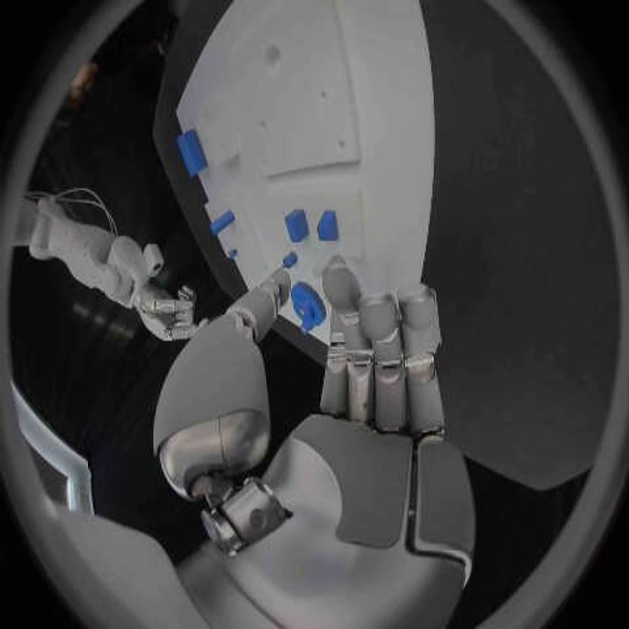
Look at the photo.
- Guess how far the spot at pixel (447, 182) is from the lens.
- Its depth is about 8.4 centimeters.
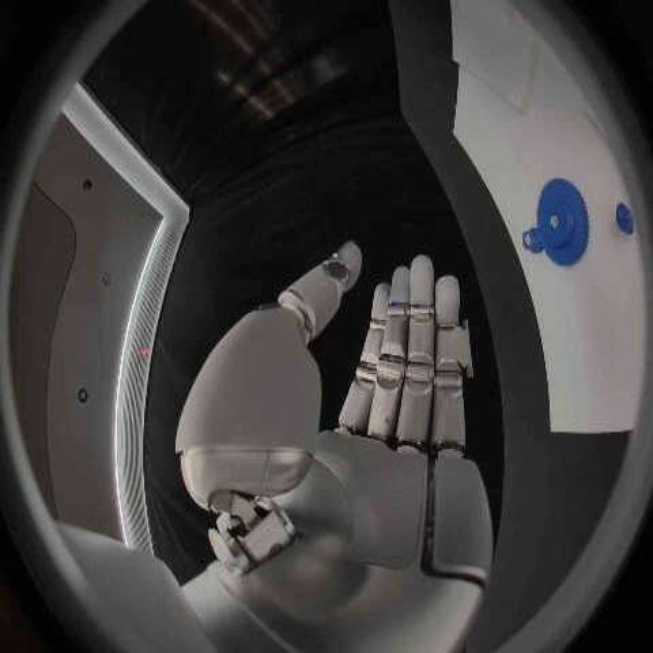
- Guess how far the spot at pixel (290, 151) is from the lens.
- Its depth is about 96.0 centimeters.
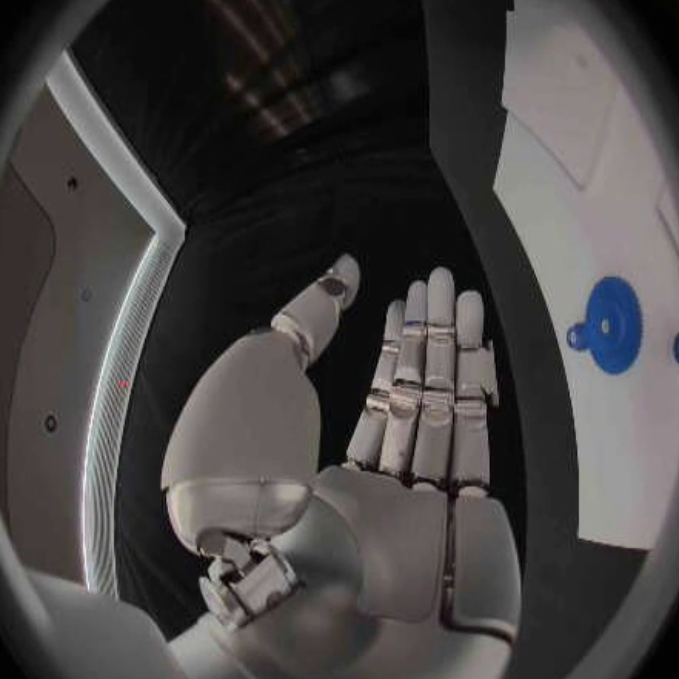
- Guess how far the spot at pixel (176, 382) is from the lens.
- Its depth is about 82.0 centimeters.
